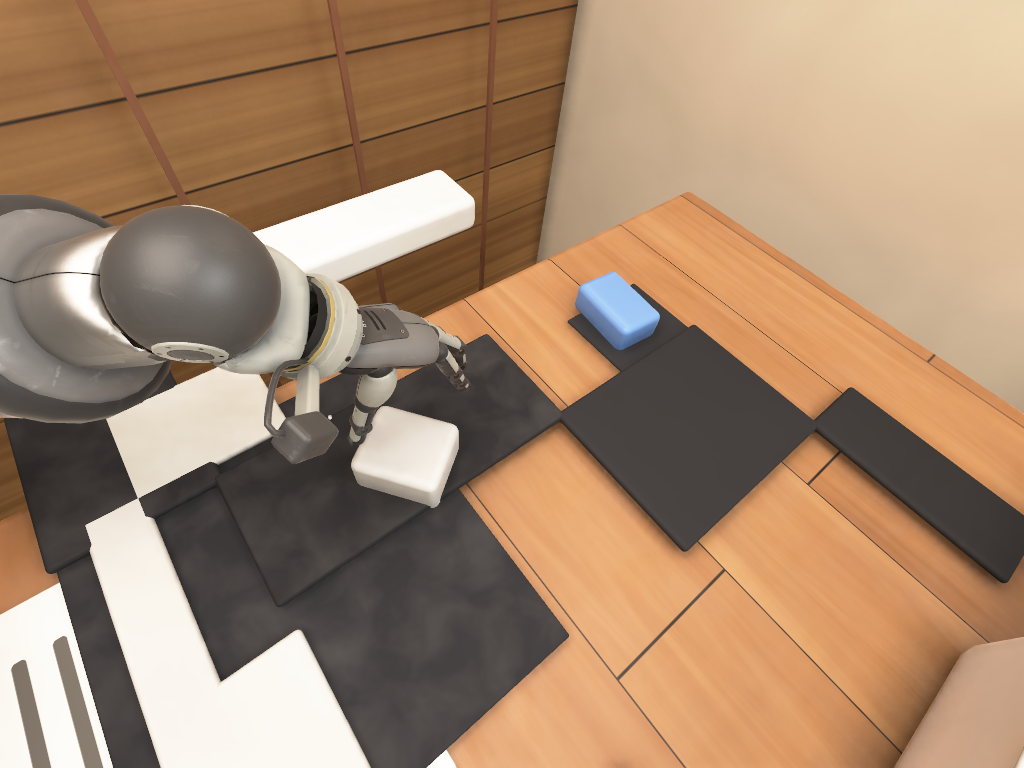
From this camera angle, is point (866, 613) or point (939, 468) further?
point (939, 468)

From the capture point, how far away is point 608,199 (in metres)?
1.14

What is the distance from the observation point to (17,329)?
228mm

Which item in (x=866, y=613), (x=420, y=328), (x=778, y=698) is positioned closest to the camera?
(x=420, y=328)

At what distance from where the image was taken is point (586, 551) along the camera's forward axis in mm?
450

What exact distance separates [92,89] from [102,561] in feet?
1.89

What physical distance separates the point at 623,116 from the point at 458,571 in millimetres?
944

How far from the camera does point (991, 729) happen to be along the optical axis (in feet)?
1.06

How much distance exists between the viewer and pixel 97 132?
641 millimetres

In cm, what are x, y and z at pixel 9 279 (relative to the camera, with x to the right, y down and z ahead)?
(-23.0, -4.8, 22.7)

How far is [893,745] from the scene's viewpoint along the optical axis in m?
0.38

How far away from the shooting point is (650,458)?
19.48 inches

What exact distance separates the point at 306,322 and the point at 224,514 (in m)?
0.25

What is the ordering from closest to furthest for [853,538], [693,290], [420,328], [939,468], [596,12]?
[420,328] < [853,538] < [939,468] < [693,290] < [596,12]

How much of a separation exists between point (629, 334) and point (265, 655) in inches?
17.79

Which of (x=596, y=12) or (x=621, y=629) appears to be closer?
(x=621, y=629)

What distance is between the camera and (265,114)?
750 millimetres

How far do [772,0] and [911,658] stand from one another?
0.83 m

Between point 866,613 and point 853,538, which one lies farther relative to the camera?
point 853,538

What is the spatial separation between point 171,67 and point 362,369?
24.18 inches

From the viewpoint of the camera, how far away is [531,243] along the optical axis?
140.2 centimetres

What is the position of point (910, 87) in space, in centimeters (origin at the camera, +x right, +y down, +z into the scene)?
(51.0, -37.9, 63.7)

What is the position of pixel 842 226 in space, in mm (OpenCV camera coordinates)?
(516, -246, 777)
